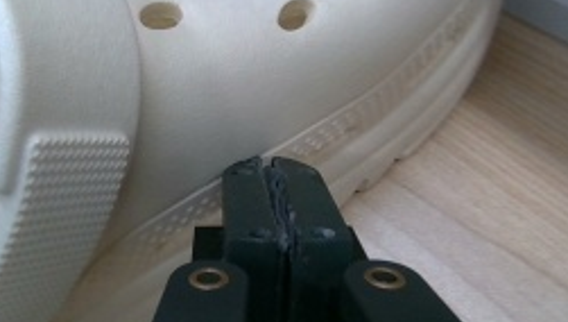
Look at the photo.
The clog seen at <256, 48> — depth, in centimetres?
9.3 centimetres.
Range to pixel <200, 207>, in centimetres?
9.9 centimetres.
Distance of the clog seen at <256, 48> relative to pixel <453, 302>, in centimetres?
8.4 centimetres.
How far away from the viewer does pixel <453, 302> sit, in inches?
5.1 inches.
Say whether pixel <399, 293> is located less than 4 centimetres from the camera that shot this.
No.
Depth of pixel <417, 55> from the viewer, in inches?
4.8 inches.
